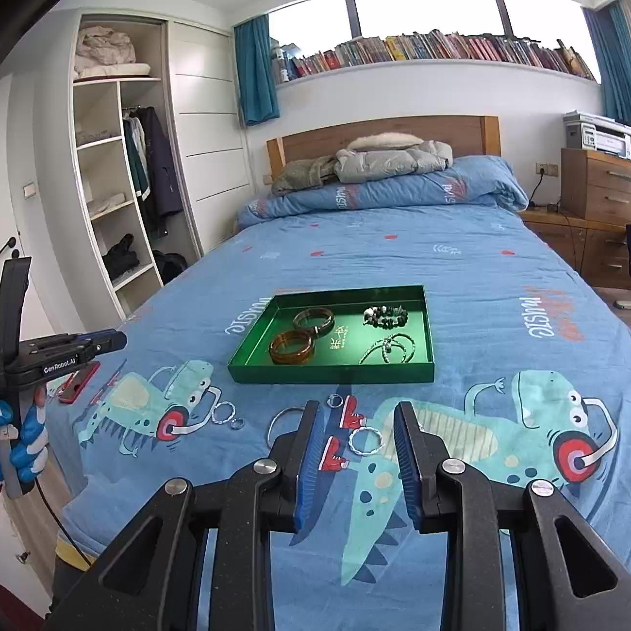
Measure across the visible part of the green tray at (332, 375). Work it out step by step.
Real size ~ 31.2 cm
Edge pixels: (243, 338), (431, 333)
Apparent size = sqrt((431 - 243)**2 + (338 - 333)**2) = 188 px
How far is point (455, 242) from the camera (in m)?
0.86
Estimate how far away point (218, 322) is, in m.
0.61
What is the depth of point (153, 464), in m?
0.32
